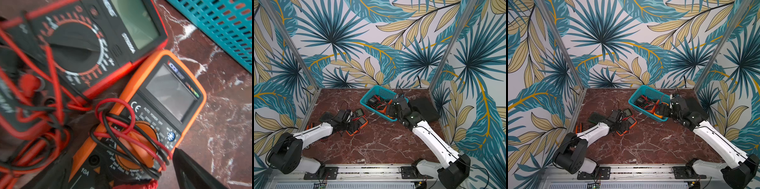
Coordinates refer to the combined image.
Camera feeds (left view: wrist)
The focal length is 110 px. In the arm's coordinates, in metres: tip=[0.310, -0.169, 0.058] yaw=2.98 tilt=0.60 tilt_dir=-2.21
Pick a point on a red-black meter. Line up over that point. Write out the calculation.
Red-black meter: at (96, 40)
Going straight down, the gripper lands at: (122, 153)
Gap right in the picture ~ -0.023 m
Gap up in the picture ~ 0.100 m
Picture right, in the arm's axes = (cos(yaw), sin(yaw)) = (cos(2.98), sin(2.98)) = (-0.987, 0.161)
Picture up, in the arm's axes = (-sin(yaw), cos(yaw)) = (-0.161, -0.987)
Move = gap right * picture right + gap up * picture up = -0.023 * (-0.987, 0.161) + 0.100 * (-0.161, -0.987) = (0.007, -0.102) m
New position = tip + move = (0.310, -0.169) + (0.007, -0.102) = (0.317, -0.271) m
Length of the move = sqrt(0.007**2 + (-0.102)**2) = 0.102 m
Lined up before the move (within 0.02 m)? 0.102 >= 0.02, so no
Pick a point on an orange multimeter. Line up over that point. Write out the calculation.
Orange multimeter: at (160, 104)
Going straight down, the gripper lands at: (122, 153)
Gap right in the picture ~ 0.041 m
Gap up in the picture ~ 0.041 m
Picture right, in the arm's axes = (cos(yaw), sin(yaw)) = (cos(2.98), sin(2.98)) = (-0.987, 0.161)
Picture up, in the arm's axes = (-sin(yaw), cos(yaw)) = (-0.161, -0.987)
Move = gap right * picture right + gap up * picture up = 0.041 * (-0.987, 0.161) + 0.041 * (-0.161, -0.987) = (-0.047, -0.034) m
New position = tip + move = (0.310, -0.169) + (-0.047, -0.034) = (0.263, -0.203) m
Length of the move = sqrt((-0.047)**2 + (-0.034)**2) = 0.058 m
Lined up before the move (within 0.02 m)? 0.058 >= 0.02, so no
